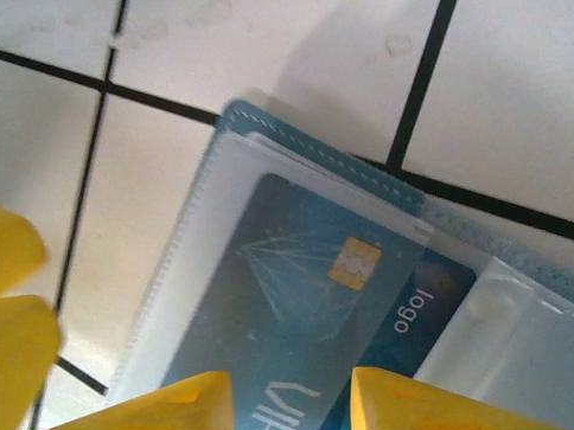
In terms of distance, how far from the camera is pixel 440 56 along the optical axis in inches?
4.34

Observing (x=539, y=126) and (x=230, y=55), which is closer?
(x=539, y=126)

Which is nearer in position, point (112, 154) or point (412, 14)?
point (412, 14)

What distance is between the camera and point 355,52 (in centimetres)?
11.9

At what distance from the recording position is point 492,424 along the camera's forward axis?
0.220ft

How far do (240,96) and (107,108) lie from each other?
5.1 centimetres

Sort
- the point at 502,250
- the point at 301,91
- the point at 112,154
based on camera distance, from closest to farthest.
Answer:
the point at 502,250
the point at 301,91
the point at 112,154

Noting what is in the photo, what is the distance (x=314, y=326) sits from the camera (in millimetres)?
108

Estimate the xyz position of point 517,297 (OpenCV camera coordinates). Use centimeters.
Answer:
(4.8, 1.7, 9.7)

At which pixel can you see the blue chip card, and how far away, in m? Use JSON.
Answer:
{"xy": [292, 302], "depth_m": 0.107}

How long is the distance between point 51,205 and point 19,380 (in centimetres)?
8.7

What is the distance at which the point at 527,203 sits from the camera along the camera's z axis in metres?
0.104

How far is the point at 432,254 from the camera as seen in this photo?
10.3cm

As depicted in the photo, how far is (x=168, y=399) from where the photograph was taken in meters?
0.077

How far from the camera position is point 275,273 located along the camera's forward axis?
0.351 feet

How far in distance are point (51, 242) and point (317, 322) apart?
4.40 inches

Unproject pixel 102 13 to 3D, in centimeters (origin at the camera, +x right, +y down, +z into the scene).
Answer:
(-6.1, -6.7, 15.4)

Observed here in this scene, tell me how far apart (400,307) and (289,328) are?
0.026 metres
